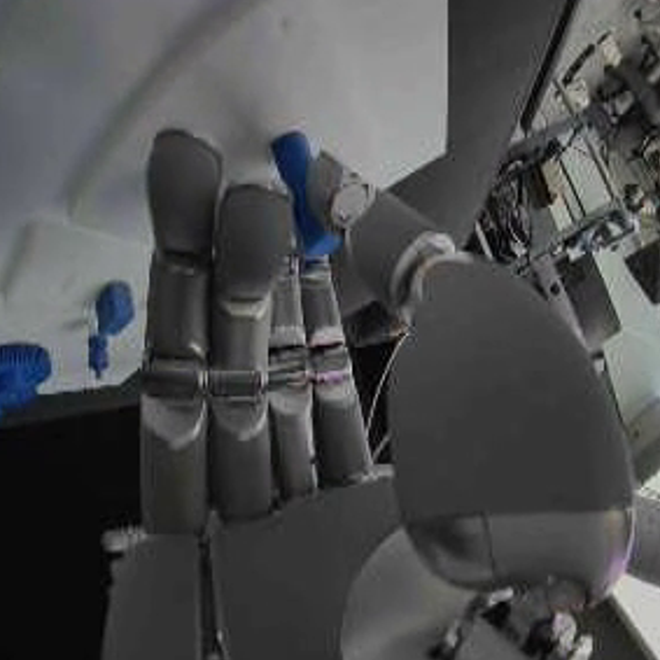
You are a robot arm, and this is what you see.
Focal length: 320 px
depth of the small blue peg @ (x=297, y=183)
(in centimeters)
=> 12.8cm
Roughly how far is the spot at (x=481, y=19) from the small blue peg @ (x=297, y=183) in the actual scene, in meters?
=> 0.106m
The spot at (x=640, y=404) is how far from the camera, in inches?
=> 96.3in
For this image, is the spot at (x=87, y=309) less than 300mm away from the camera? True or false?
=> True
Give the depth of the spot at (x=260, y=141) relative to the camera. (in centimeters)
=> 12.9cm
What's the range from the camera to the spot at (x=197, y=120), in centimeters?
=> 10.3cm
